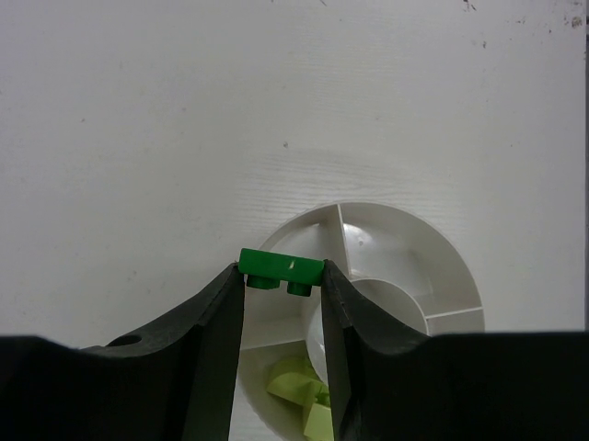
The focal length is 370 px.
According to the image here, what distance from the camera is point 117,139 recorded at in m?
0.309

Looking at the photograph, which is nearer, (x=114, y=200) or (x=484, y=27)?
(x=114, y=200)

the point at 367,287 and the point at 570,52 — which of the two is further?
the point at 570,52

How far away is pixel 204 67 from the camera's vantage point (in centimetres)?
31.7

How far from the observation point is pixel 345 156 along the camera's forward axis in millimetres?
313

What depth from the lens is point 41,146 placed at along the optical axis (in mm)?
307

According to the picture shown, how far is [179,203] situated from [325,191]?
123mm

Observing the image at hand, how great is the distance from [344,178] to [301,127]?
0.191ft

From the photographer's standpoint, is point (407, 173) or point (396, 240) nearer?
point (396, 240)

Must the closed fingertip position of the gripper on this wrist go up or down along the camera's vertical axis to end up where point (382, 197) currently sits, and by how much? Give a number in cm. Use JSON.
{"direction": "up", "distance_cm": 4.1}

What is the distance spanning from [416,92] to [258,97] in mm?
140

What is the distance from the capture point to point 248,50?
320mm

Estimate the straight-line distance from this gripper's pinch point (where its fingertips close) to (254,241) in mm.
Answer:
158

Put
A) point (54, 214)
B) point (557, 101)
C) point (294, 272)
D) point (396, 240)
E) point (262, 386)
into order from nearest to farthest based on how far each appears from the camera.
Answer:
point (294, 272) < point (262, 386) < point (396, 240) < point (54, 214) < point (557, 101)

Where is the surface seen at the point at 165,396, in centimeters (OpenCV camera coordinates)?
(-2.1, 2.8, 5.8)

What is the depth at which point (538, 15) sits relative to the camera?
331 mm

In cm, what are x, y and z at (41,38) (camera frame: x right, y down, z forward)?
(-22.4, -16.3, 31.6)

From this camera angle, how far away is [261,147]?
31.2cm

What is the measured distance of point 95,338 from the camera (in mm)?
294

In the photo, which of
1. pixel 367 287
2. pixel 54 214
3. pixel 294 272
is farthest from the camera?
pixel 54 214

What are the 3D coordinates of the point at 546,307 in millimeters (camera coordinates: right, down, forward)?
(213, 72, 306)

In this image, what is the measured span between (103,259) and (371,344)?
0.954 ft

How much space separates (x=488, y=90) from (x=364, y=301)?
0.305m

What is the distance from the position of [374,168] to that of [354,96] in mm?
66

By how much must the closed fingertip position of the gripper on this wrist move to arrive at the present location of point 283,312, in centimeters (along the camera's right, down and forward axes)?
(-0.3, 3.8, 8.1)

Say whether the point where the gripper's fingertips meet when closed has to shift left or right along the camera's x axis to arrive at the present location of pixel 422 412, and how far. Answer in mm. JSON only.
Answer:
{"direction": "right", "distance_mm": 20}

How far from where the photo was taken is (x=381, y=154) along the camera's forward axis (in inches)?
12.36
